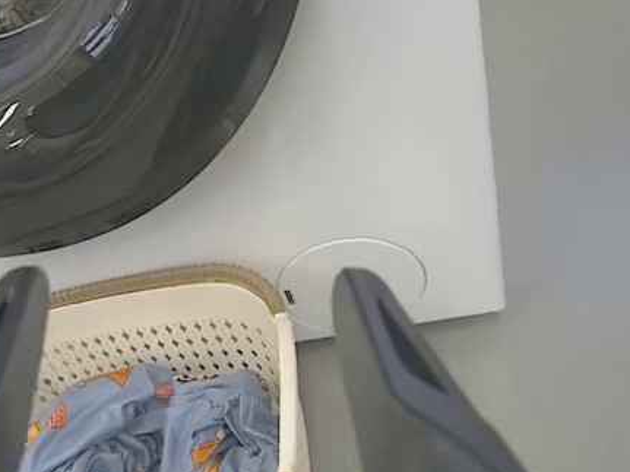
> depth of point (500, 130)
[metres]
The depth is 0.749 m.
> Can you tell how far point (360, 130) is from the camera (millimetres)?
445 mm.
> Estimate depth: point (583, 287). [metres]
That's 0.603 m.
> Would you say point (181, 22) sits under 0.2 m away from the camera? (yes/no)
No
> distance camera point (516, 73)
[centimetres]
81.0 cm or so.
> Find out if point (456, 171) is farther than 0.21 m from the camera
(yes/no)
Yes
